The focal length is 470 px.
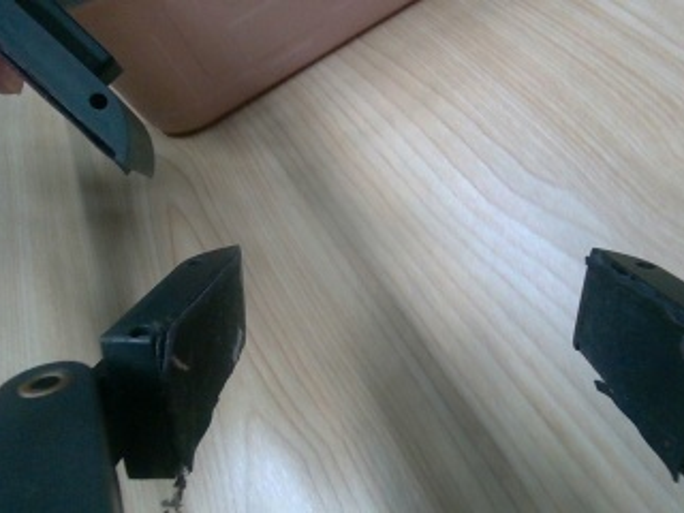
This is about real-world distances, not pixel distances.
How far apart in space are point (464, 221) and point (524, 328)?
0.044 m

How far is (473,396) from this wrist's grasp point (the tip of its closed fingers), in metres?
0.047

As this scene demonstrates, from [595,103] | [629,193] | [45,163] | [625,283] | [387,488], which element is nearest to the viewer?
[625,283]

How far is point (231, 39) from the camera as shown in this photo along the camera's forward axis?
20.5cm

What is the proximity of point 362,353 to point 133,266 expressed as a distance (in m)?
0.112

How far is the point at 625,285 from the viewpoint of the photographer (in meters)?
0.077

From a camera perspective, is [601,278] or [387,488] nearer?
[601,278]

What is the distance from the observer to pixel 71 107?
0.086 metres

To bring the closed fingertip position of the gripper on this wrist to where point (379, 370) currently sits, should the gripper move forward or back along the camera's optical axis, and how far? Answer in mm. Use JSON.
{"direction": "forward", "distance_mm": 34}

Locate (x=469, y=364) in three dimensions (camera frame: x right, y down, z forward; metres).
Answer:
(0.038, 0.033, 0.139)

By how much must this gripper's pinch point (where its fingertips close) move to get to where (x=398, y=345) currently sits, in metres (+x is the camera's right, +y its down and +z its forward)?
(0.004, 0.022, 0.037)

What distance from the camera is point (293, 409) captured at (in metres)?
0.149

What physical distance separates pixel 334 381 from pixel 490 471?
0.053 meters

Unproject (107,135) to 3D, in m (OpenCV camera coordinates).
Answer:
(-0.043, -0.022, 0.087)

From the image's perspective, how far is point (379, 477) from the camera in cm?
13.1

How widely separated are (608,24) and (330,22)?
0.403ft

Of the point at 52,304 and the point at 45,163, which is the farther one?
the point at 45,163

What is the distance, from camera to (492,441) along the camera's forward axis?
12.6 centimetres

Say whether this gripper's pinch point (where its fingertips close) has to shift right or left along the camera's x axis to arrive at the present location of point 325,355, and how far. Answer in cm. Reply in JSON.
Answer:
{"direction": "left", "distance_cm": 2.0}

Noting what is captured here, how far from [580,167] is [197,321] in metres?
0.147

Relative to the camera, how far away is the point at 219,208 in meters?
0.204

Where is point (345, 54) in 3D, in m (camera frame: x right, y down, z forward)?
(0.002, -0.101, 0.232)

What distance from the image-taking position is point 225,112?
9.15 inches

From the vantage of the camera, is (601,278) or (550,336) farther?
(550,336)

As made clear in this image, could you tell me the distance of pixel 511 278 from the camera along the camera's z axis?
147 mm

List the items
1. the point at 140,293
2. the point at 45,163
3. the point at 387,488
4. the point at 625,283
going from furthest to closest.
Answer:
the point at 45,163, the point at 140,293, the point at 387,488, the point at 625,283
